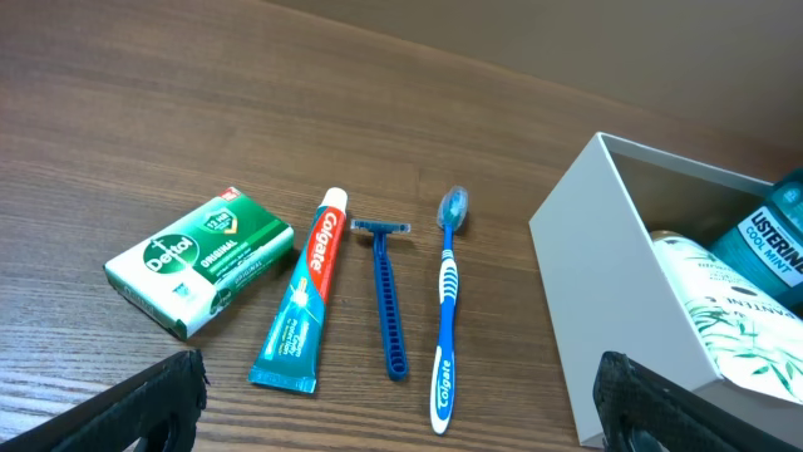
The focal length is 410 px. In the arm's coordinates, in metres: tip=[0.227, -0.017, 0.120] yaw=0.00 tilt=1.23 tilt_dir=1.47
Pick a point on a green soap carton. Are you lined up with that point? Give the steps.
Green soap carton: at (180, 275)
Going straight down, the gripper lands: below the picture
Gap right in the picture: about -0.090 m
Gap up in the picture: about 0.087 m
Picture right, in the arm's axes = (cos(yaw), sin(yaw)) = (cos(0.00), sin(0.00)) = (1.000, 0.000)
Picture up, in the arm's axes = (-sin(yaw), cos(yaw)) = (0.000, 1.000)
Move = gap right * picture right + gap up * picture up = -0.090 * (1.000, 0.000) + 0.087 * (0.000, 1.000) = (-0.090, 0.087) m
Goal = tip + move = (0.227, -0.017) + (-0.090, 0.087) = (0.137, 0.070) m
Length of the move = sqrt((-0.090)^2 + 0.087^2) = 0.125 m
Lined up (within 0.02 m)? 0.125 >= 0.02, so no
